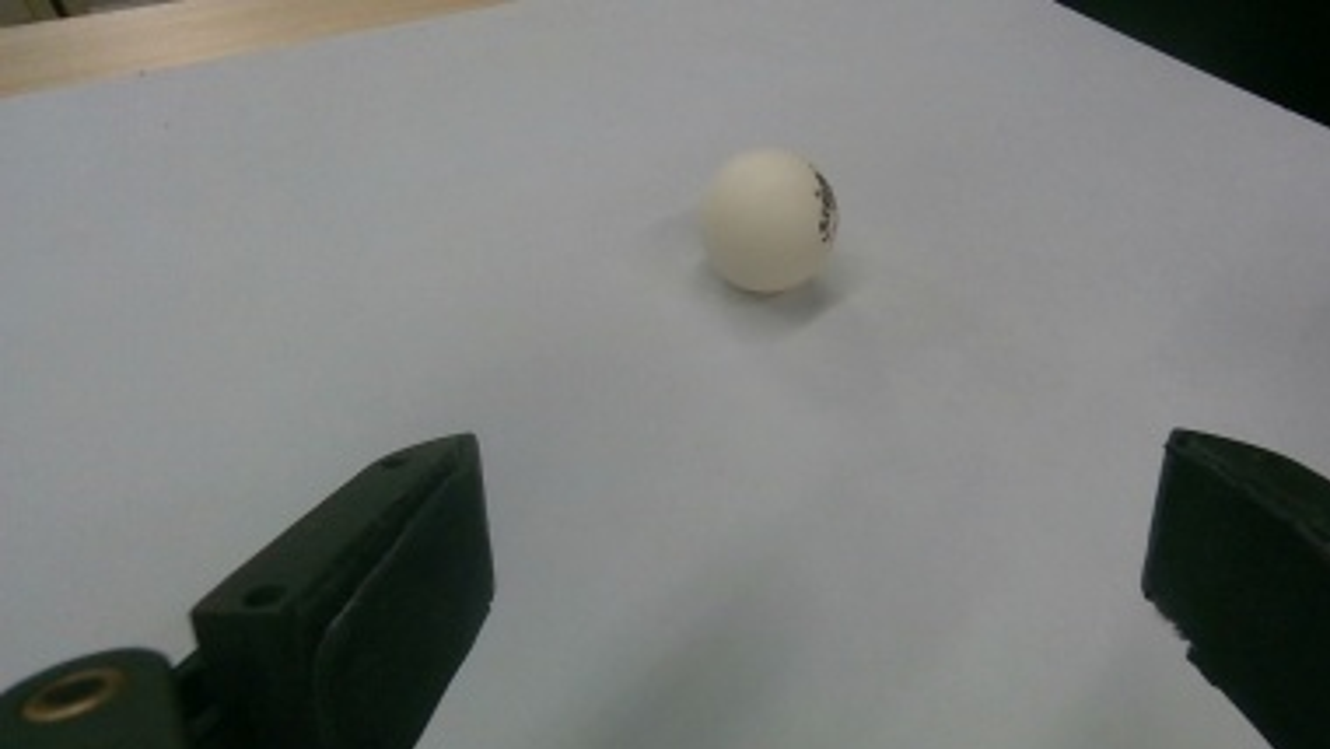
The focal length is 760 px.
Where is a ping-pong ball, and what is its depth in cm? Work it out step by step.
Pixel: (771, 218)
Endpoints: (768, 152), (768, 292)
Size in pixels = 292 − 152 = 140 px
Real size ≈ 3.7 cm
Depth = focal length × real size ÷ size in pixels = 760 × 3.7 ÷ 140 = 20.1 cm
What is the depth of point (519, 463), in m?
0.178
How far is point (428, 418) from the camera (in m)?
0.183
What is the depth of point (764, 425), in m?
0.196
